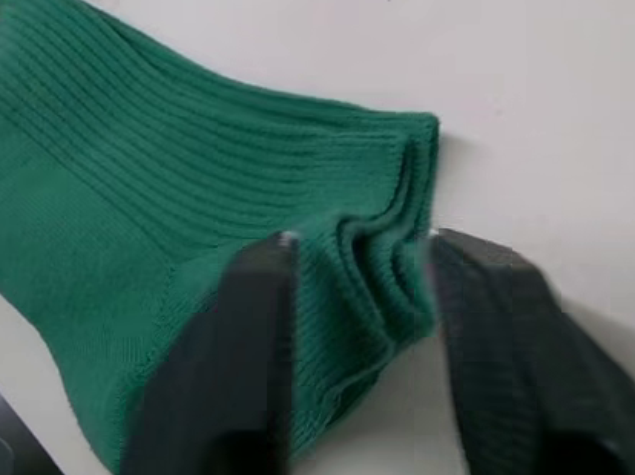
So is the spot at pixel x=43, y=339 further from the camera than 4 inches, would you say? yes
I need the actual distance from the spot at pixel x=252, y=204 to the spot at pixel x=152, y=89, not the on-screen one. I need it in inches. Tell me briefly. 2.1 inches or so.
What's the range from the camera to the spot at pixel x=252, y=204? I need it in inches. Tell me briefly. Looks like 5.4 inches.
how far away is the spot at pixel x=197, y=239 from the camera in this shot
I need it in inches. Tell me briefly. Around 5.6 inches.
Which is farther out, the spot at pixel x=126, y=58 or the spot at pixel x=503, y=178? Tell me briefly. The spot at pixel x=126, y=58 is further.
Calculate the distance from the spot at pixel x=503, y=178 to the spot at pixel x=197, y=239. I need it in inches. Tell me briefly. That's roughly 2.8 inches.
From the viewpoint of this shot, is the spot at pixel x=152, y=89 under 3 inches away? no
